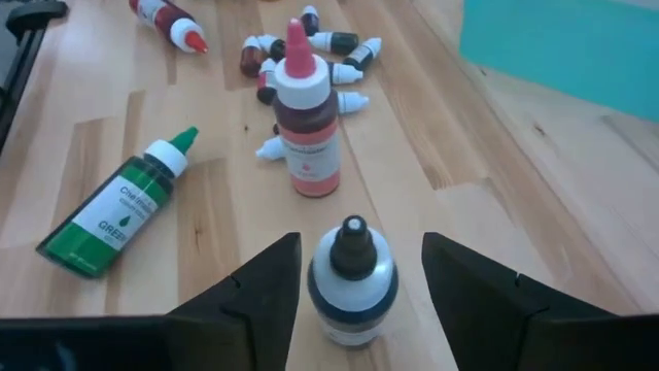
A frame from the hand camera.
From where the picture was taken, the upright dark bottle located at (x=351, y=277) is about 4.6 inches away.
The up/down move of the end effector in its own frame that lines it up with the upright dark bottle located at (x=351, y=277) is 0.6 inches down.
